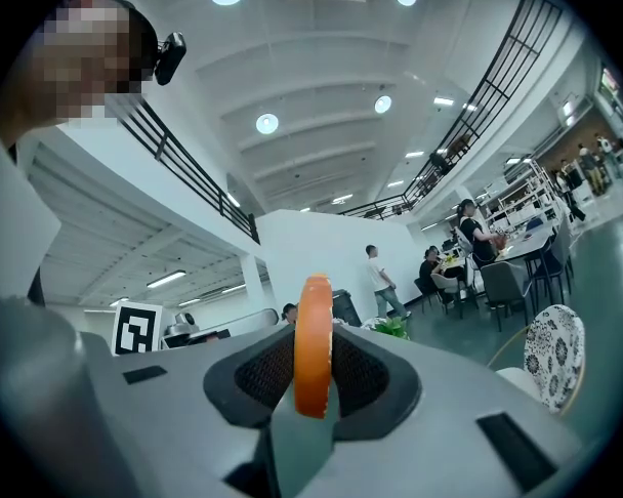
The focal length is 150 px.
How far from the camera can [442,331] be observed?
161.6 centimetres

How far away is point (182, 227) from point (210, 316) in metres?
5.41

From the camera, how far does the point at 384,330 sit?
0.66m

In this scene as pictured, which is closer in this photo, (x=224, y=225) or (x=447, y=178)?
(x=224, y=225)

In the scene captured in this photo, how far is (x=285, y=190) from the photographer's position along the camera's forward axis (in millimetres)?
6824

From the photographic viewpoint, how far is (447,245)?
677.4cm

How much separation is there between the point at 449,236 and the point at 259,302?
1021.0cm

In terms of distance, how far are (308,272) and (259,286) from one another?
1.22 m

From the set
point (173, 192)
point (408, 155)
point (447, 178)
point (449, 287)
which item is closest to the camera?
point (173, 192)

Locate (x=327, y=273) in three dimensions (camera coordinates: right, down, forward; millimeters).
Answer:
(373, 568, 3602)

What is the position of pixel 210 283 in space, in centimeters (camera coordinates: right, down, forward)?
(-343.1, 117.0, 467.6)

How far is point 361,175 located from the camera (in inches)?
294.78

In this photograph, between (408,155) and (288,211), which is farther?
(408,155)

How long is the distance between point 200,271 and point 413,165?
1018.2 centimetres

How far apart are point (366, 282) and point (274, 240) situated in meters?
2.49

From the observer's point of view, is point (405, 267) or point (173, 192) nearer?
point (173, 192)

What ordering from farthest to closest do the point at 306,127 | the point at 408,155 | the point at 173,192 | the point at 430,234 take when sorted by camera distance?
the point at 430,234, the point at 408,155, the point at 306,127, the point at 173,192

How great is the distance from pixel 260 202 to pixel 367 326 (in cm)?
563.6

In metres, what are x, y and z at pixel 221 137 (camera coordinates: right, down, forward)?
(-2.272, -2.817, 3.104)

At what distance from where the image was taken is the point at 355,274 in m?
3.57

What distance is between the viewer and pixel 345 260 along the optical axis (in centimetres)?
365.4

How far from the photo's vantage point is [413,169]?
713.4cm

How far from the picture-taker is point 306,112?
3.93 meters
